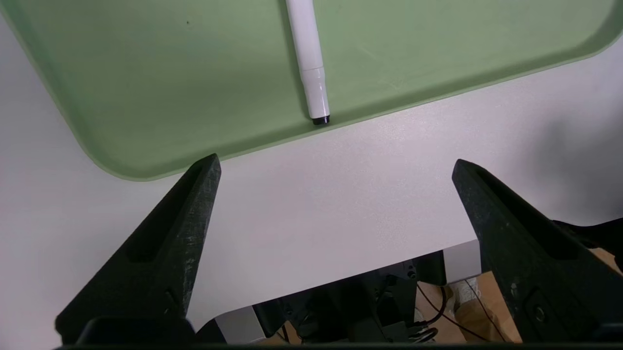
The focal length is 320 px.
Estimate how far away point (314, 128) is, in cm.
22.3
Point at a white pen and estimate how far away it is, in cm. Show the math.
Pixel: (309, 58)
Opposite edges: (298, 63), (322, 59)
Size in the image = √((322 − 298)² + (63 − 59)²) = 24 px
Real size ≈ 1.5 cm
Distance from the camera = focal length × real size / size in the image = 320 × 1.5 / 24 = 20.0 cm
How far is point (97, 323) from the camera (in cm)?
6.0
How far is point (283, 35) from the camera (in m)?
0.198
